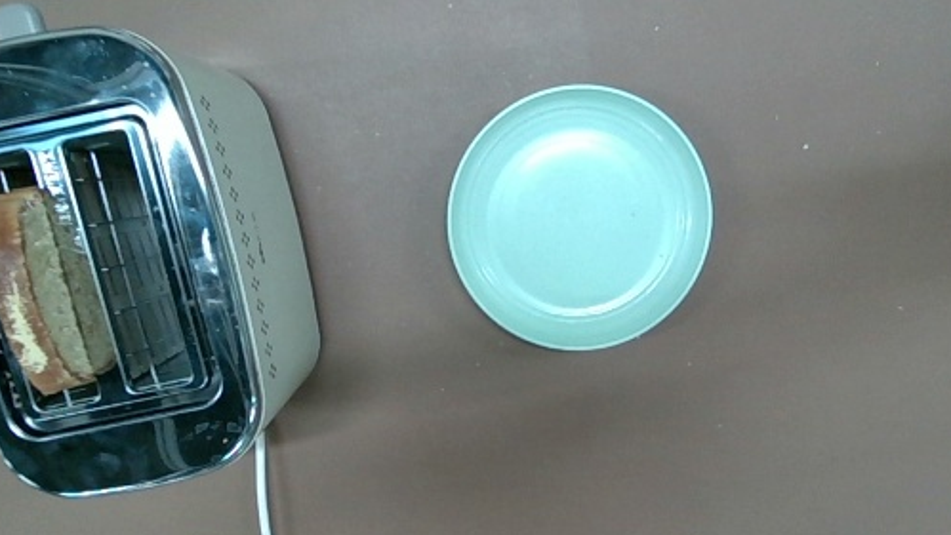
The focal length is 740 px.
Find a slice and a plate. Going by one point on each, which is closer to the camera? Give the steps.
Slice: pixel (35, 263), depth: about 35.3 cm
Plate: pixel (580, 214), depth: about 56.9 cm
Comparison: 35.3 < 56.9
Closer to the camera: slice
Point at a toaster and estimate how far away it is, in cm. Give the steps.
Position in the image: (149, 147)
Opposite edges: (55, 31), (182, 476)
Size in the image = sqrt((182 - 55)^2 + (476 - 31)^2) = 463 px
True size: about 24.4 cm
Distance from the camera = focal length * true size / size in the image = 740 * 24.4 / 463 = 39.0 cm
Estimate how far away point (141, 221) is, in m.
0.43
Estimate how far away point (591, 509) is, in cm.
61.2
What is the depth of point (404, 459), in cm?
60.1
